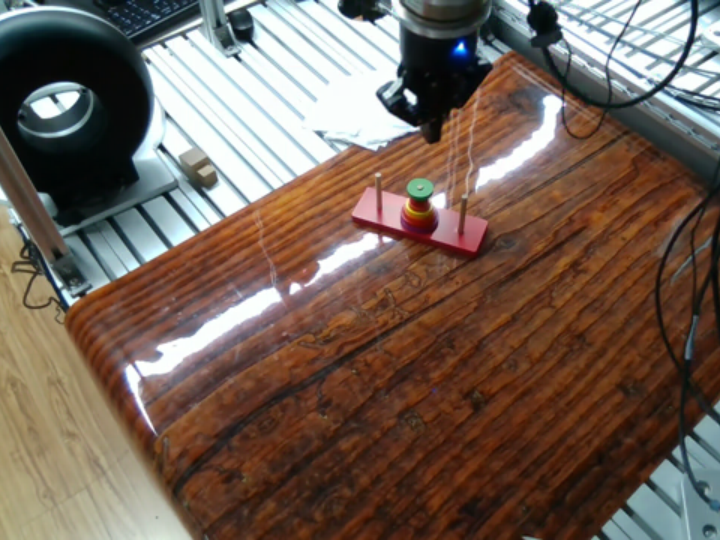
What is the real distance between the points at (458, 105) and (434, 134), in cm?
4.2
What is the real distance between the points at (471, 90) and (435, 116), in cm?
4.6
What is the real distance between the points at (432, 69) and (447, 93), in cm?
6.3
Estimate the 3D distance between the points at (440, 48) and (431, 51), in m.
0.01
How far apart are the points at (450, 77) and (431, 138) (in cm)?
9.1
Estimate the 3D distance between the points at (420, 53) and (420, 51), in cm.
0.2
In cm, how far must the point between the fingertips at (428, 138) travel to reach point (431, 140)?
1.4
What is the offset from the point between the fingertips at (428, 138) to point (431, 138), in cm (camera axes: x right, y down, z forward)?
0.3, 0.3, -1.5
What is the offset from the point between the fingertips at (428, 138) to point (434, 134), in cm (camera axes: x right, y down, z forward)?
0.6, -0.2, -1.8
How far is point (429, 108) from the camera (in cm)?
70.6
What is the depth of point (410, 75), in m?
0.66
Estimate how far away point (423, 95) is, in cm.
69.4
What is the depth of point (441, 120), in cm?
74.9
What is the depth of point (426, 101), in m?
0.69
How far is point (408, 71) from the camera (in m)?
0.66
